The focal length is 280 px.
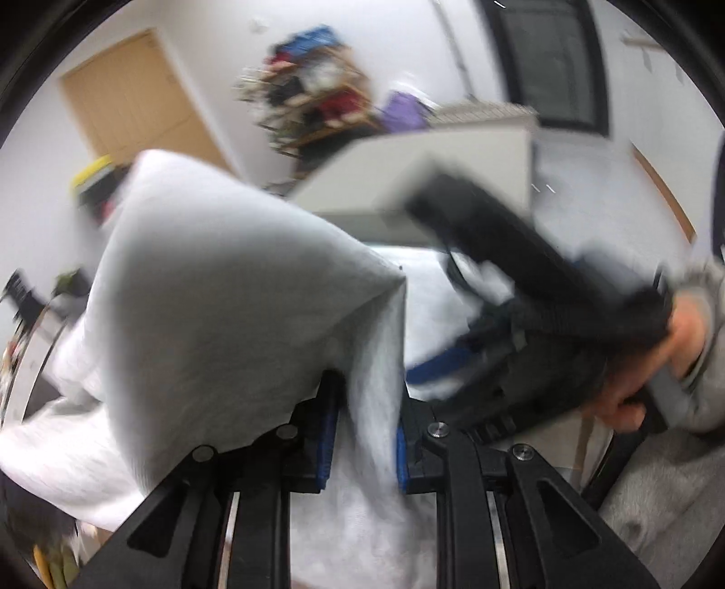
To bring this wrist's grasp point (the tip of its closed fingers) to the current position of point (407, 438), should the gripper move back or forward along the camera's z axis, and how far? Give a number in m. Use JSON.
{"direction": "back", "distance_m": 0.052}

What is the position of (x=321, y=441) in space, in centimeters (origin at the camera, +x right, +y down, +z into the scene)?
(-1.3, 4.0, 7.8)

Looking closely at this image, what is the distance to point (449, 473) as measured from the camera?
60 mm

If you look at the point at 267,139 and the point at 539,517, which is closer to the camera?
the point at 539,517

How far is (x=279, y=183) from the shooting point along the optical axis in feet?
5.917

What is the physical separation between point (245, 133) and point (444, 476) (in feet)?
7.761

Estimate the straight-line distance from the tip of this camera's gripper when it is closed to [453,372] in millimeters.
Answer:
77

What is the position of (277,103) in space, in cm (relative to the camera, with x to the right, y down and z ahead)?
(-44.5, -107.1, 110.1)

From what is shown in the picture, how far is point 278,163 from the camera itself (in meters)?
1.848

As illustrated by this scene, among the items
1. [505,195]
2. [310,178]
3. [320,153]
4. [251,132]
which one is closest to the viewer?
[505,195]

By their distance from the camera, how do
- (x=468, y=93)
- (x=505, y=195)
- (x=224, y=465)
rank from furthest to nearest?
(x=468, y=93), (x=505, y=195), (x=224, y=465)

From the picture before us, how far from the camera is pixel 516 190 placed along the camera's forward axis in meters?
0.247

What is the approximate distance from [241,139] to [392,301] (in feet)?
7.799

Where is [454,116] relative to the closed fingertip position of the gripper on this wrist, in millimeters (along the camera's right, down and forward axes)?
(297, -665, 581)

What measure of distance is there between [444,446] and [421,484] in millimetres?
13

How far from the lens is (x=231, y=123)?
165.2 cm

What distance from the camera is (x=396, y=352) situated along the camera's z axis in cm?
9.1

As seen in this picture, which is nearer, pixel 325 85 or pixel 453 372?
pixel 453 372

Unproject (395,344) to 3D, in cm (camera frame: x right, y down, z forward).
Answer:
(1.1, 1.1, 9.1)

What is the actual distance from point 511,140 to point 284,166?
1.922 metres

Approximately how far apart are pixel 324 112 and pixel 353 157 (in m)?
1.008

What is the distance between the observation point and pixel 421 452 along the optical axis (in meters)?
0.074

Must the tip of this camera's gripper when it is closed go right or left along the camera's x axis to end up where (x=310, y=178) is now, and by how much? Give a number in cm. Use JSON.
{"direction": "left", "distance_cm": 9.6}

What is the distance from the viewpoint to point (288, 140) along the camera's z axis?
1345mm

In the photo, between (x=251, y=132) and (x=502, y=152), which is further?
(x=251, y=132)

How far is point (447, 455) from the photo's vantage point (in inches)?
2.65

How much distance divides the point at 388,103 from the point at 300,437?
1387 mm
